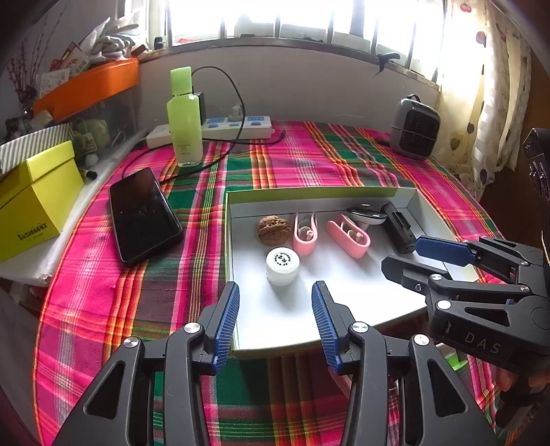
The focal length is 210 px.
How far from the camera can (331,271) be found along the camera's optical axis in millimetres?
186

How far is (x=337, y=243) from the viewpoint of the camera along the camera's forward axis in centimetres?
20.7

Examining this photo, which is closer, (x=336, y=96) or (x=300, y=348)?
(x=300, y=348)

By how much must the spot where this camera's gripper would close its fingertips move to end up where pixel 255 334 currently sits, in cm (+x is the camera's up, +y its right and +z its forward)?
(-4.0, -1.4, 1.4)

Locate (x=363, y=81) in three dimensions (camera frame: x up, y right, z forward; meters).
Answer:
(0.434, 0.252, 0.451)

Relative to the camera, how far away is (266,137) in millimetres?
375

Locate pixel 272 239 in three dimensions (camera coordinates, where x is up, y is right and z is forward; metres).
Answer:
(-0.006, -0.002, 0.187)

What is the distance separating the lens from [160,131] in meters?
0.358

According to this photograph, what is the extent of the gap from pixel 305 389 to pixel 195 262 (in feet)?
0.466

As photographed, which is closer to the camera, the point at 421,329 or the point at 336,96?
the point at 421,329

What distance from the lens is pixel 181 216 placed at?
224mm

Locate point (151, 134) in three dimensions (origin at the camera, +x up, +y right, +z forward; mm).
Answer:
(204, -255, 350)

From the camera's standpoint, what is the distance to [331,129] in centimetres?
44.7

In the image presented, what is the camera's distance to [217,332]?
7.7cm

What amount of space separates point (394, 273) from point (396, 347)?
7.6cm

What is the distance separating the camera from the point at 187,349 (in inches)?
2.54

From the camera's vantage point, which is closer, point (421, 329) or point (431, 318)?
point (431, 318)

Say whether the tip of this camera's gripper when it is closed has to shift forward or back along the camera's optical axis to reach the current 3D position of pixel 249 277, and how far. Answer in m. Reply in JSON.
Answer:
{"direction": "forward", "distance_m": 0.047}

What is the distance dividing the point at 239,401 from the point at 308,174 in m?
0.283

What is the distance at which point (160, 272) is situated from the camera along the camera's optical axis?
0.174 metres

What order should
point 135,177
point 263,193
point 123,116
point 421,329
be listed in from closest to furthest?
point 421,329 < point 263,193 < point 135,177 < point 123,116

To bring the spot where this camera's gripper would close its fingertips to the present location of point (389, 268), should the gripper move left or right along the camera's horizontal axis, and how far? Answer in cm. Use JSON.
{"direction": "right", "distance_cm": 8.2}

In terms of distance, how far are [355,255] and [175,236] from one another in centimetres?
17.8

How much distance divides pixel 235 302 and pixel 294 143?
334mm

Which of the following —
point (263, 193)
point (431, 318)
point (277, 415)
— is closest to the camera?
point (431, 318)

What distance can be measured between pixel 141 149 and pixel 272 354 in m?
0.444

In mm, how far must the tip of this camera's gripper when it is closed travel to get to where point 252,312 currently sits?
41
